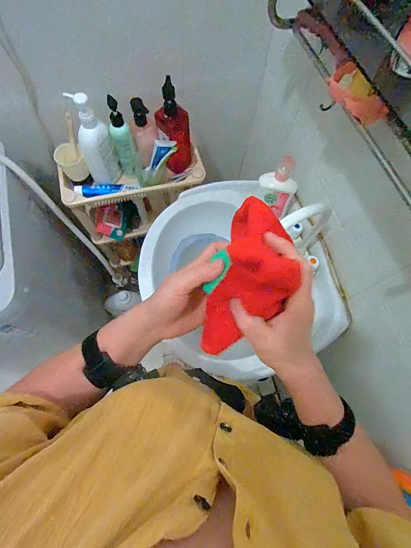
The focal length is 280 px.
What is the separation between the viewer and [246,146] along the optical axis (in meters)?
1.002

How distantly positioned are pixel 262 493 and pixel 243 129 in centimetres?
101.5

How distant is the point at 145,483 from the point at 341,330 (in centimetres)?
58.8

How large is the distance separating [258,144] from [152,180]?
454 mm

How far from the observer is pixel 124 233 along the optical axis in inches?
37.47

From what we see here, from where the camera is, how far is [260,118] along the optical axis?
0.937 m

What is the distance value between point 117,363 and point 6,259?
1.543 feet

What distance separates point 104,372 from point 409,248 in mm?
513

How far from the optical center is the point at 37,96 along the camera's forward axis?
735 millimetres

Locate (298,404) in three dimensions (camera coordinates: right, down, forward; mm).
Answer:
(103, 144, 305)

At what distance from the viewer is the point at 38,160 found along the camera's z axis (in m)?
0.856

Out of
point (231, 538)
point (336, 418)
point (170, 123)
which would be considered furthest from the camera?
point (170, 123)

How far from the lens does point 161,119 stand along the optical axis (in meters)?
0.686

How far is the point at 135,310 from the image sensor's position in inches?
12.55

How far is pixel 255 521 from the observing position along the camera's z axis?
0.186 metres

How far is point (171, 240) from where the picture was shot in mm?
767

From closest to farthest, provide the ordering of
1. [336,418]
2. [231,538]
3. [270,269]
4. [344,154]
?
[231,538], [270,269], [336,418], [344,154]

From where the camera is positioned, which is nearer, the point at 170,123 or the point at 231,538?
the point at 231,538

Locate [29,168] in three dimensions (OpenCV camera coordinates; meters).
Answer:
(-0.536, -0.321, 0.844)

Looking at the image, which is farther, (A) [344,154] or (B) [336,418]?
(A) [344,154]

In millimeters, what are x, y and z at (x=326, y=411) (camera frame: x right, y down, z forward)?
(128, 145, 292)

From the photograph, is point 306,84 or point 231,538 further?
point 306,84

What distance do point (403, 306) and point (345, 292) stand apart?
0.132m
